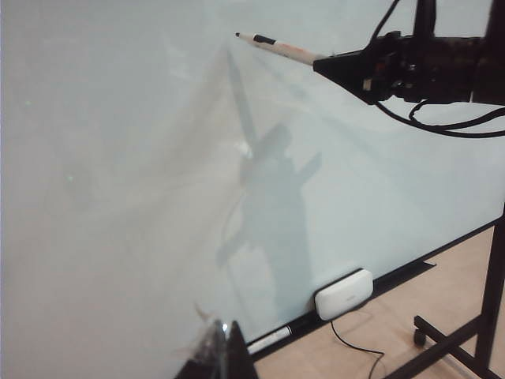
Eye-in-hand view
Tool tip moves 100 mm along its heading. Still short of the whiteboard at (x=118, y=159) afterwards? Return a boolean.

True

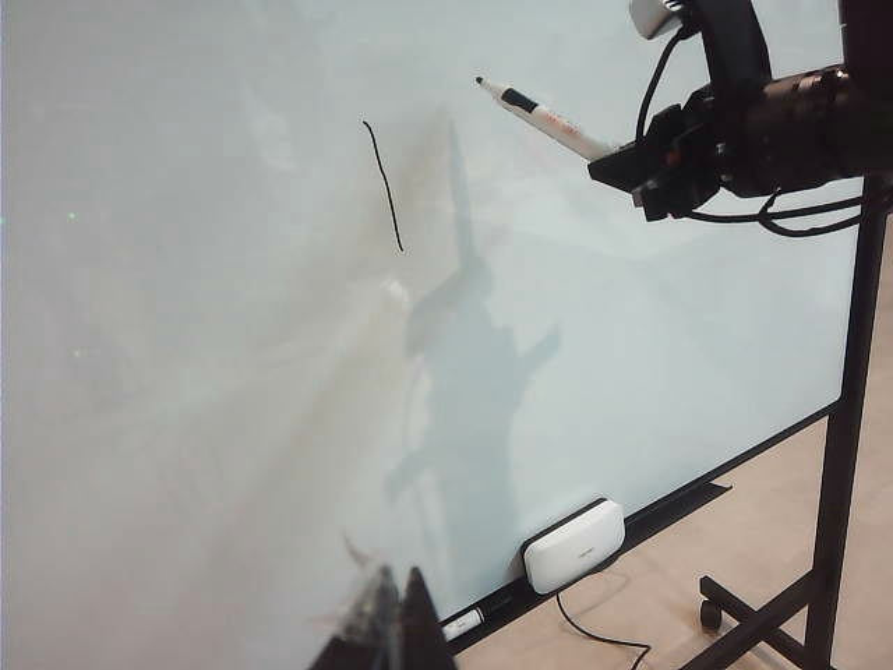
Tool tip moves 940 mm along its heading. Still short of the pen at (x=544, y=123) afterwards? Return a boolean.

False

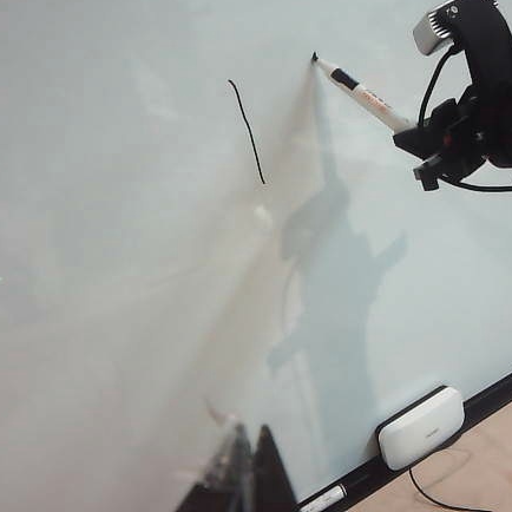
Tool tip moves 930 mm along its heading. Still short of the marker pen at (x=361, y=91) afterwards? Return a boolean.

False

